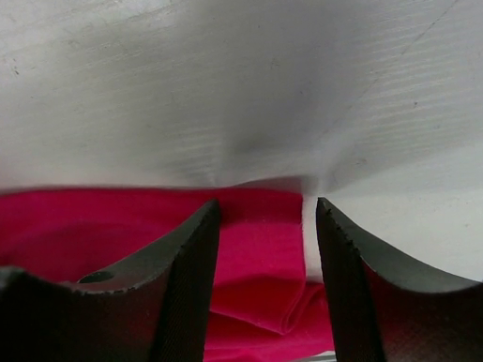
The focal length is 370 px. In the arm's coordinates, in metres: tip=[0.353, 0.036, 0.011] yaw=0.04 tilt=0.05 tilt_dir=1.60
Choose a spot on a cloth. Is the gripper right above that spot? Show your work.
Cloth: at (61, 234)
Going straight down, the gripper lands at: (268, 192)
Offset right in the picture ≈ -0.093 m
Offset up in the picture ≈ -0.023 m
Picture right, in the arm's axes = (cos(yaw), sin(yaw)) = (cos(0.04), sin(0.04)) = (0.999, 0.040)
Picture up, in the arm's axes = (-sin(yaw), cos(yaw)) = (-0.040, 0.999)
Move = offset right × picture right + offset up × picture up = -0.093 × (0.999, 0.040) + (-0.023) × (-0.040, 0.999) = (-0.092, -0.027) m
Goal = tip + move = (0.353, 0.036) + (-0.092, -0.027) = (0.261, 0.009) m
Distance to move = √((-0.092)² + (-0.027)²) = 0.096 m
Lined up (within 0.02 m)? 0.096 ≥ 0.02, so no
